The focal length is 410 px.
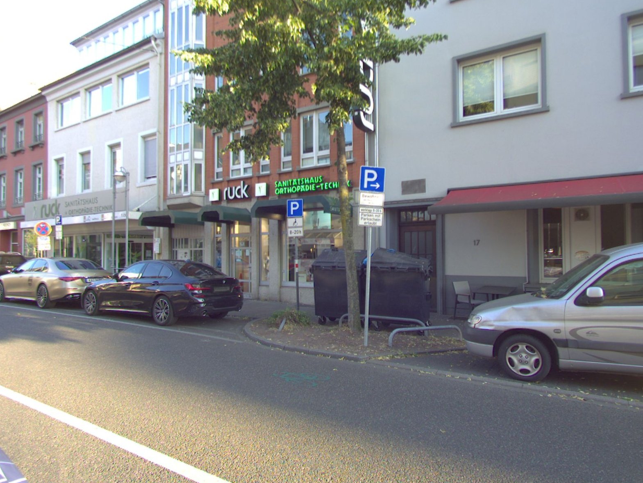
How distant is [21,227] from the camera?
73.4ft

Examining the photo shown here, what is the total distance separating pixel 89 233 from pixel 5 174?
10.7 meters

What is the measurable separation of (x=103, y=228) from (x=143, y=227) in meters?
2.83

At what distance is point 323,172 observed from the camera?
12047mm

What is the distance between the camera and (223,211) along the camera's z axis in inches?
485

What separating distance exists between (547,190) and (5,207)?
2787 centimetres

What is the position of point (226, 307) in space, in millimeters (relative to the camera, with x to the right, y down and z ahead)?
(-2125, 1431, 9011)

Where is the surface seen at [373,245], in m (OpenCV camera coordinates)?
(1.42, 0.10, 11.15)

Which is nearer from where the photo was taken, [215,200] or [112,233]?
[215,200]

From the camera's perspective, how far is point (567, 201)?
7187 millimetres

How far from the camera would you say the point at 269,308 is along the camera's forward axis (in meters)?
11.7

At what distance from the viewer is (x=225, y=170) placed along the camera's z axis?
556 inches

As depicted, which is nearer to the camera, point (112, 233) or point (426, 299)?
point (426, 299)

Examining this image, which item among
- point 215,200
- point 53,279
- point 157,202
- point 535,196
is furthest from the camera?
point 157,202

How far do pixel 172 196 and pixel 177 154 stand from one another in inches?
60.9

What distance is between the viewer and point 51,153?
2085 cm

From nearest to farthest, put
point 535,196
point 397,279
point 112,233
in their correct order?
point 397,279 → point 535,196 → point 112,233

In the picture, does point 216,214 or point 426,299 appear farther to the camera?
point 216,214

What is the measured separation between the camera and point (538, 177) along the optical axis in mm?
9166

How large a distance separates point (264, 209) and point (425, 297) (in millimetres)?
5834

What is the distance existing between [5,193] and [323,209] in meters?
22.3

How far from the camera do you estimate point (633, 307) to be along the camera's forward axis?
455cm

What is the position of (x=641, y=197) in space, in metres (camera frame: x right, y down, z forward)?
(5.07, -0.68, 6.65)
